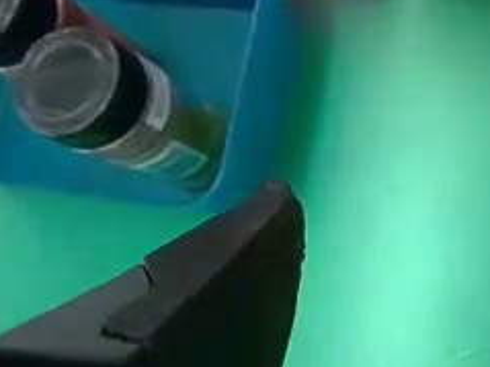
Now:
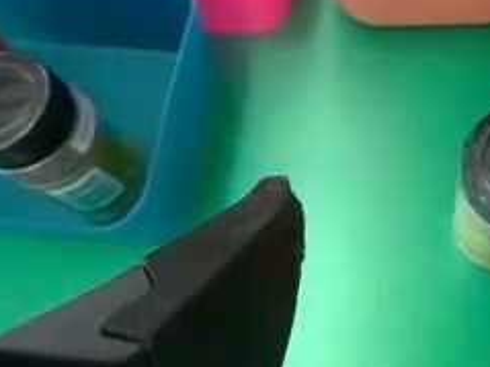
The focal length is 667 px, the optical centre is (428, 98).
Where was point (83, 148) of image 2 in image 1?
[159, 124]
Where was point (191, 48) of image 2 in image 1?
[266, 11]
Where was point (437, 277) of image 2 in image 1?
out of view
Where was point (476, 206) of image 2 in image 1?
out of view
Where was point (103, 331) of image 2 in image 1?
on the gripper
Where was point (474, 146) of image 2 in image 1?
out of view
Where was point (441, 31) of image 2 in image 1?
out of view
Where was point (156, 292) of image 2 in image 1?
on the gripper
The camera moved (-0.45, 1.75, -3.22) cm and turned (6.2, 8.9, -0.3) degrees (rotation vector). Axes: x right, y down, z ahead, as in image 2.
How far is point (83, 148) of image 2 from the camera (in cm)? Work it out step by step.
In image 1: (159, 124)
Lens distortion: small
Corrected for the turn = (159, 124) rotated by (-6.2, -8.9, 0.3) degrees = (25, 200)
Parallax in x = 25 - 83 = -58 px
Pixels from centre = 25 - 428 = -403 px
Depth = (focal length * move right - pixels from centre * move ahead) / parallax = (667 * (-0.45) - (-403) * (-3.22)) / (-58) = (-300.15 - 1297.66) / (-58) = -1597.81 / (-58) = 27.5 cm
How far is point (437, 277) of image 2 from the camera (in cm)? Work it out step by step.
In image 1: out of view, so can't triangulate
Estimated depth ≈ 34.0 cm
